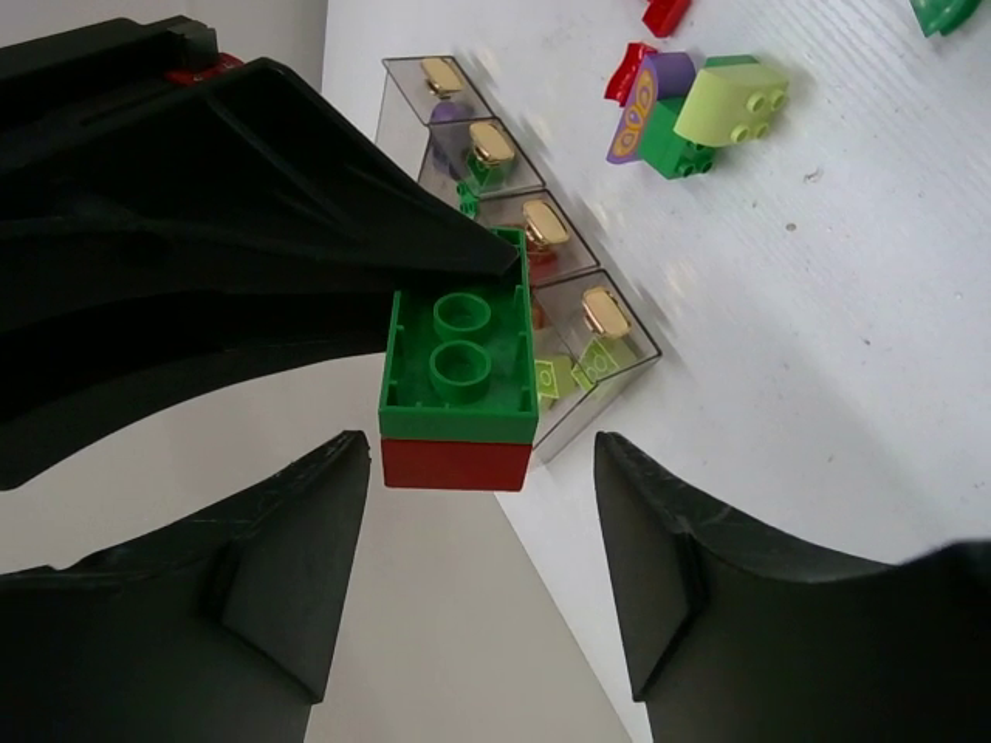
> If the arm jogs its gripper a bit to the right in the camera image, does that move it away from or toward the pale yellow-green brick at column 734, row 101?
toward
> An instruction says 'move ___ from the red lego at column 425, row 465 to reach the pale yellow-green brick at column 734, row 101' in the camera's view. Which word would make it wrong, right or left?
left
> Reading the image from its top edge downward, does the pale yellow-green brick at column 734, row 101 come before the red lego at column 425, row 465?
yes
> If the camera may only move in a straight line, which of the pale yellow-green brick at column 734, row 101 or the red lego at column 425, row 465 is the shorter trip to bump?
the red lego
